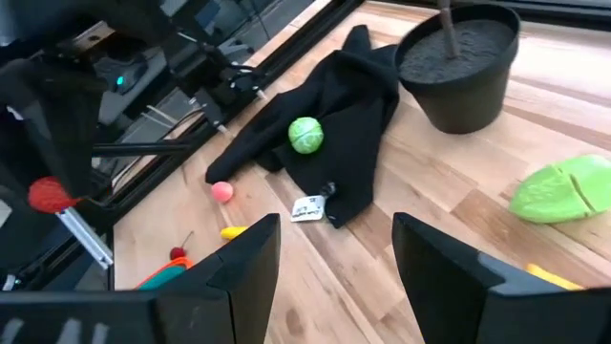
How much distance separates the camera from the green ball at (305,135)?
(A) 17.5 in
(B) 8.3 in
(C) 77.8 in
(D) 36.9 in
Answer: (A)
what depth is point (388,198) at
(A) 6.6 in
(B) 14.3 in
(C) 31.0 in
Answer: (B)
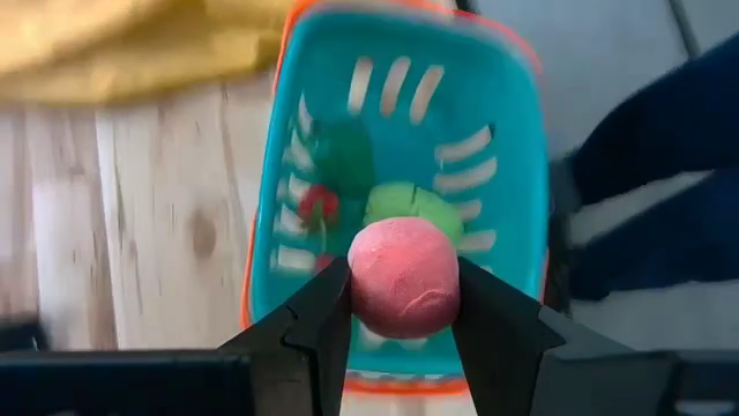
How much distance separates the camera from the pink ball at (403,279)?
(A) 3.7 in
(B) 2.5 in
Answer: (A)
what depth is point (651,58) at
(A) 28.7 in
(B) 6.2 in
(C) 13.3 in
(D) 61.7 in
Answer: (D)
